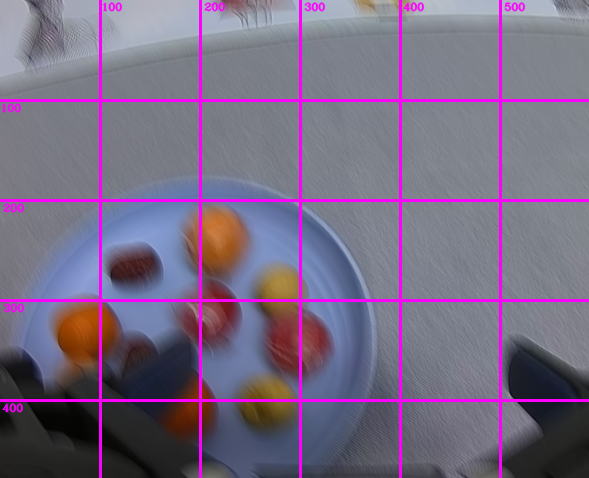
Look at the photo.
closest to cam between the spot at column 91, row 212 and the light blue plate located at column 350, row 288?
Looks like the light blue plate located at column 350, row 288.
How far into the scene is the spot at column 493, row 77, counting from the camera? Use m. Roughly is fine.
It's about 0.37 m away.
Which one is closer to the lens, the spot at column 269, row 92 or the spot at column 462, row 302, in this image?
The spot at column 462, row 302 is closer.
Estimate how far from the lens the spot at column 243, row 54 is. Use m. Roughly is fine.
Roughly 0.42 m.
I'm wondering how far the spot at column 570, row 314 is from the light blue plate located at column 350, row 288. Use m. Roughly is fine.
Around 0.13 m, point to point.
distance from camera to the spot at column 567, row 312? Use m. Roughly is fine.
0.24 m from the camera.
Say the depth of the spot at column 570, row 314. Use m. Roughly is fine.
Around 0.24 m.
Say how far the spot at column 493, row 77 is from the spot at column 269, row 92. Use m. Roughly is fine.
~0.19 m
